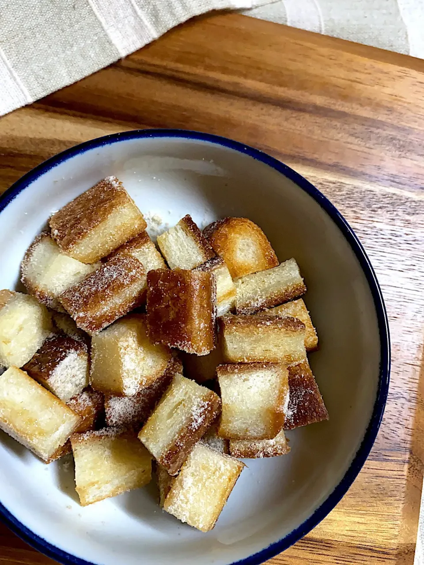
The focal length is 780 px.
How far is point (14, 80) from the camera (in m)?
0.29
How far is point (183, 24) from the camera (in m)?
0.30
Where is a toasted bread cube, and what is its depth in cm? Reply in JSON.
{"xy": [179, 422], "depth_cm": 26.1}
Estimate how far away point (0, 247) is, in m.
0.27
